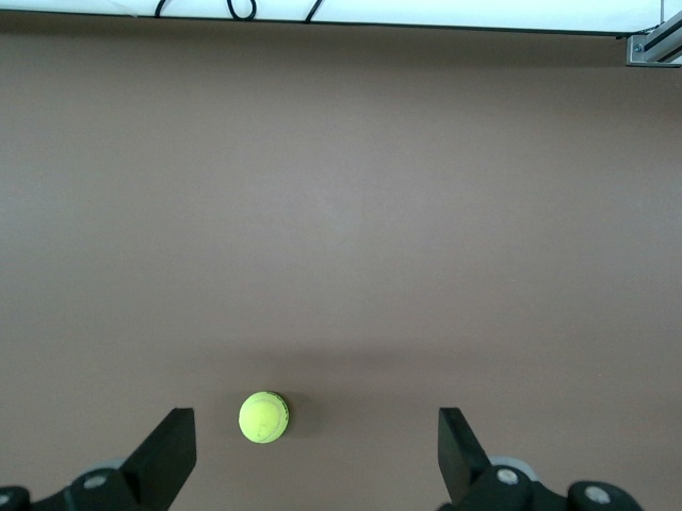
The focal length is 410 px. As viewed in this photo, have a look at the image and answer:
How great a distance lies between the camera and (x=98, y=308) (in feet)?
1.95

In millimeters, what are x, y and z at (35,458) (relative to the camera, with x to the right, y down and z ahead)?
(-445, 286, 592)

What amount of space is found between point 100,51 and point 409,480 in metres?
0.77

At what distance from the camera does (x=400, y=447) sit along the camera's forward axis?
593mm

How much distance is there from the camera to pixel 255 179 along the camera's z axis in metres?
0.60

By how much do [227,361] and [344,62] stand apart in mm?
467

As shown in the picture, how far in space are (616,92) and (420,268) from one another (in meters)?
0.39

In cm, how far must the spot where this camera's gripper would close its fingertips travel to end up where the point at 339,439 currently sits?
47.2

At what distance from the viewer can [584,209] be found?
1.959 ft

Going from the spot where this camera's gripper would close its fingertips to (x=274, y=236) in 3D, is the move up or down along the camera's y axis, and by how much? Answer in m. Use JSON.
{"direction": "up", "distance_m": 0.096}

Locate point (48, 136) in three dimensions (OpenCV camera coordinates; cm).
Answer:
(-43.2, -18.0, 59.7)

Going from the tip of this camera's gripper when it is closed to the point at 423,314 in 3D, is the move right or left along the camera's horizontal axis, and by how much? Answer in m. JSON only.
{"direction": "right", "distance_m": 0.125}

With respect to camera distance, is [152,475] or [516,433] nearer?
[152,475]

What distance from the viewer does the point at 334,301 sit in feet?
1.95

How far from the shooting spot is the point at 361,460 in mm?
593

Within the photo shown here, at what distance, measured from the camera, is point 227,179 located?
1.959 ft

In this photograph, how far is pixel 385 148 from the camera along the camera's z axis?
1.962 feet

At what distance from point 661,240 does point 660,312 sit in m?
0.11

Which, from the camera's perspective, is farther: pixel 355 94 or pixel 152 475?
pixel 355 94

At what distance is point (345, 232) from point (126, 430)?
1.404 feet

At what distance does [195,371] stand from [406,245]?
1.163 ft

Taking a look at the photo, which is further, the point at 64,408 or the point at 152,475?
the point at 64,408

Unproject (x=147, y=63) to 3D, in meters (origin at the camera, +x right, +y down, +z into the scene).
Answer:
(-0.288, -0.288, 0.599)

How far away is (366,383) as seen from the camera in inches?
23.40

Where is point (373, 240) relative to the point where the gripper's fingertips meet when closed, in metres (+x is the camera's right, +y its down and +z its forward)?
(0.052, -0.091, 0.432)
